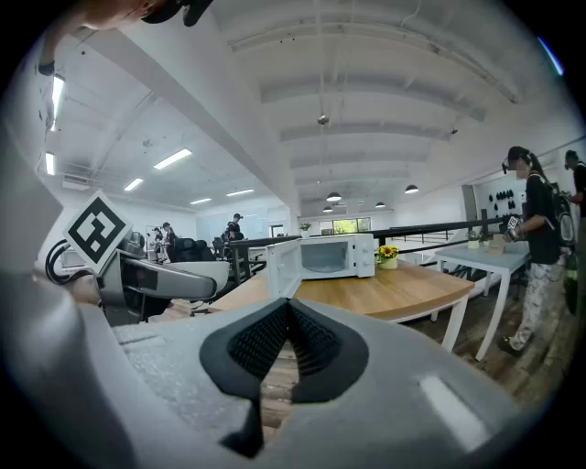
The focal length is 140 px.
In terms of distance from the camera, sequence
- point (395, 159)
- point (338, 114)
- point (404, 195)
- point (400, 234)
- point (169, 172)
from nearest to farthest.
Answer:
point (400, 234), point (338, 114), point (169, 172), point (395, 159), point (404, 195)

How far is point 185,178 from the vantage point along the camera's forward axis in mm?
3888

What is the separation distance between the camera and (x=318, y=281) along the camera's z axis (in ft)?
2.547

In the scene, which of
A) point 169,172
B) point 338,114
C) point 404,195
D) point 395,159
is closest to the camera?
point 338,114

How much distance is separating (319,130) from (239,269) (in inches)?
147.54

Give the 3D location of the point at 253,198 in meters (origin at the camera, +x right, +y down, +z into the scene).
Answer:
(-1.623, -1.484, 5.807)

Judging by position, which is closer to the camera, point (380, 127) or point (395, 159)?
point (380, 127)

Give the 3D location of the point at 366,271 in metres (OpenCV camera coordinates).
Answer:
(0.433, 0.223, 0.716)

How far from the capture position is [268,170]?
2569 mm

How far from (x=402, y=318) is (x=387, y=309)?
7.2cm

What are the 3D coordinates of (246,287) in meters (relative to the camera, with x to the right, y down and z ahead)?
(-0.260, 0.324, 0.770)

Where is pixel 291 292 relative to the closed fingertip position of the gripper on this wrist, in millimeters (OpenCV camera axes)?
(12, 218, 488)

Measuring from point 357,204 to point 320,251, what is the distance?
19.737 ft

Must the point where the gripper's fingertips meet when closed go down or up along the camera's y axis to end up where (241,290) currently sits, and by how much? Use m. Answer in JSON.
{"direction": "down", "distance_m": 0.271}

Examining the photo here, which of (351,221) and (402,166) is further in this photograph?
(351,221)

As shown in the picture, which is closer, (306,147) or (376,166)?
(306,147)

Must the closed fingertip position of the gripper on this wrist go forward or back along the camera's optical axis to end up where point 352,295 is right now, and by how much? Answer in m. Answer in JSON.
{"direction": "forward", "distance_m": 0.443}

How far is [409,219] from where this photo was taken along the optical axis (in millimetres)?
4760

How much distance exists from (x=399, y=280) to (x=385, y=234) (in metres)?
0.664

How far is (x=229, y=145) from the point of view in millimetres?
1462

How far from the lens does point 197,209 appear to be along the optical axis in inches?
222.49

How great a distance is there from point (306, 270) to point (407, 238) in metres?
6.587

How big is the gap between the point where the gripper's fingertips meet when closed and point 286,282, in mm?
482

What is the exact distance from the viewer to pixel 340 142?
355.7cm

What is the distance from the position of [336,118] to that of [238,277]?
3.904 meters

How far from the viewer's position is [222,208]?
5.696m

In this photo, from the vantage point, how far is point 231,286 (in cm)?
159.1
